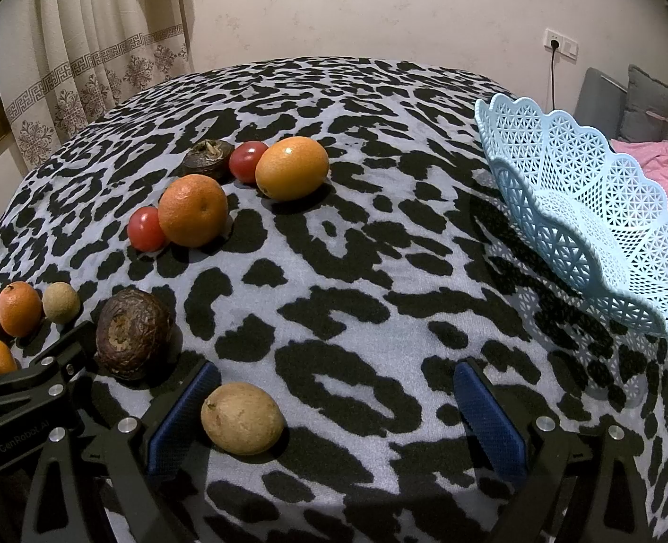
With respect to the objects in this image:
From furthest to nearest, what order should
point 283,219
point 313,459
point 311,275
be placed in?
1. point 283,219
2. point 311,275
3. point 313,459

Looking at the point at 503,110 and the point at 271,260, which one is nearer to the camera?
the point at 271,260

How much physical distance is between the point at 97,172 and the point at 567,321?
15.95 inches

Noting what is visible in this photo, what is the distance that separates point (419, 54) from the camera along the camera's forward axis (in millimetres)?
844

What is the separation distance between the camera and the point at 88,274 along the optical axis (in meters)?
0.14

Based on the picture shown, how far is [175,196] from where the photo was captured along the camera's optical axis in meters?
0.13

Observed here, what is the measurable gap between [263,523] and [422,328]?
10.0 cm

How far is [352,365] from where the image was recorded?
11.0 centimetres

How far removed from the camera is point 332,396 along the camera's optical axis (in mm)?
103

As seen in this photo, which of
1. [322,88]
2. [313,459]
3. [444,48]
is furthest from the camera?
[444,48]

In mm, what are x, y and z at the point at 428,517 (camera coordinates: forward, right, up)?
(69, 33, -84)

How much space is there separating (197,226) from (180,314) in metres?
0.04

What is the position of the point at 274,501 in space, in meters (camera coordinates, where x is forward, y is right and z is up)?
(0.075, -0.020, -0.078)

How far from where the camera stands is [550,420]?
0.193ft

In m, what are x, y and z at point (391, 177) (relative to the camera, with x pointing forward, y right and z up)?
(0.181, 0.037, 0.062)

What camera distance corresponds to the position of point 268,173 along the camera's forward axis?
0.497 ft

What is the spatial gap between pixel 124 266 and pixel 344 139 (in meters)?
0.18

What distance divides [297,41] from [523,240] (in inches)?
45.38

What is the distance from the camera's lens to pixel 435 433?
0.09m

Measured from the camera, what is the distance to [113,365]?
91 millimetres

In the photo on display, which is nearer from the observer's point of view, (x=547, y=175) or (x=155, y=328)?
(x=155, y=328)

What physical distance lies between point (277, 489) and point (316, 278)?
0.302 feet

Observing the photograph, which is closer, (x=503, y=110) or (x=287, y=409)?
(x=287, y=409)
